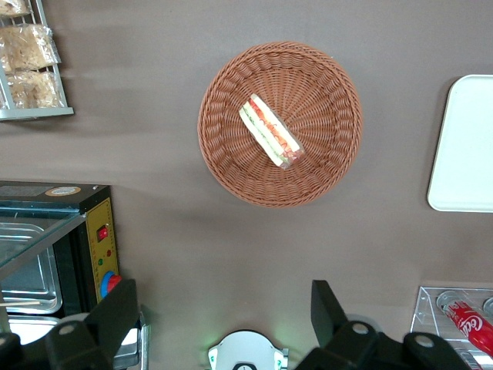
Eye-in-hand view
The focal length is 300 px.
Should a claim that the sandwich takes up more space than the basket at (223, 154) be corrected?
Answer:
Yes
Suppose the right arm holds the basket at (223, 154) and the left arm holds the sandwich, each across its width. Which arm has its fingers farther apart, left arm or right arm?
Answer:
Right arm
